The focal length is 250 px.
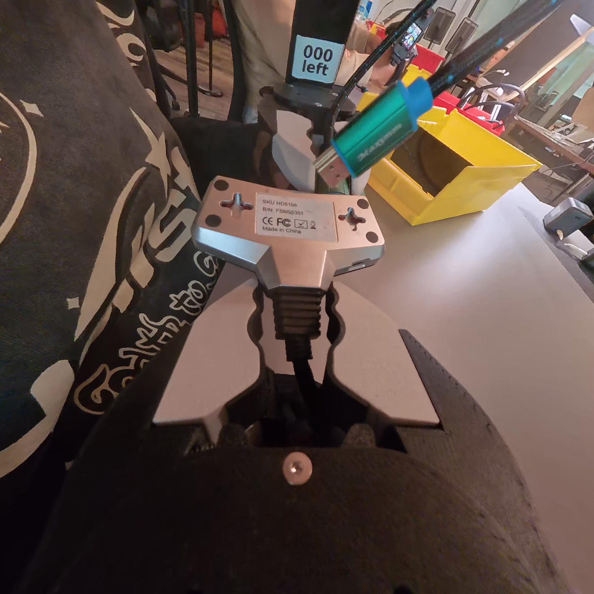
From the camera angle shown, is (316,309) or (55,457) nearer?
(316,309)

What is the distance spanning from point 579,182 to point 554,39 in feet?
5.057

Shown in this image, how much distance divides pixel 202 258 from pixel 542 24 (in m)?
1.455

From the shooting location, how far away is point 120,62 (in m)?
0.170

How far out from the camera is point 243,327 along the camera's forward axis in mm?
92

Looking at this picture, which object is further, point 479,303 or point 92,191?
point 479,303

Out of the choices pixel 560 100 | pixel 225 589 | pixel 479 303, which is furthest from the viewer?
pixel 560 100

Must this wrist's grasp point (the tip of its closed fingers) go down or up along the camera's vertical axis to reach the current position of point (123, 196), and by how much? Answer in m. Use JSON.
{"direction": "up", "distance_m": 0.054}

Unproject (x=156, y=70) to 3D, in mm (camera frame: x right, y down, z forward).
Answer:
(-159, -257, 282)

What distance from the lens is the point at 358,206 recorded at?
0.444 feet

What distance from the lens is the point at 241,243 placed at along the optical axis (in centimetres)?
11.4

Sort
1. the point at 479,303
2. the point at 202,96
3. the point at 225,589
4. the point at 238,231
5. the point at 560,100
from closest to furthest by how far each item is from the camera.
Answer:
1. the point at 225,589
2. the point at 238,231
3. the point at 479,303
4. the point at 202,96
5. the point at 560,100

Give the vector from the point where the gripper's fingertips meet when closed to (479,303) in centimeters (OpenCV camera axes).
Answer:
(23.2, 1.7, 17.1)

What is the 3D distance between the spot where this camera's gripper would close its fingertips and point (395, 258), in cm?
22.3

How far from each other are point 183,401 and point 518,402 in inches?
11.93

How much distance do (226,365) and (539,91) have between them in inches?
263.87

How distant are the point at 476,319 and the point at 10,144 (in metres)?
0.393

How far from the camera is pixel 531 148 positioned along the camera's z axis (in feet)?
7.088

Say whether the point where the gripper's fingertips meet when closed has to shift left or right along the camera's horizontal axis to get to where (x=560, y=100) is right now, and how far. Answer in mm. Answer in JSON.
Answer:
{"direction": "right", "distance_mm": 4113}

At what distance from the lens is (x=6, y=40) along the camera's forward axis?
11.1 cm

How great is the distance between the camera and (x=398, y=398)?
68 mm

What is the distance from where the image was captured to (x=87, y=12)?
0.151 metres

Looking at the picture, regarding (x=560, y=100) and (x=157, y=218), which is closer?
(x=157, y=218)

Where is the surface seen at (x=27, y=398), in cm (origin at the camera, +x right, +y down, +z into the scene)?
(-12.3, 4.6, 11.3)

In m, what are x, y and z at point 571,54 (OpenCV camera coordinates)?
(4.395, -3.871, 3.985)

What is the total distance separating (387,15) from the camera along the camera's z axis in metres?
4.233

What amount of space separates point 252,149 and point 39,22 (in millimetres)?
181
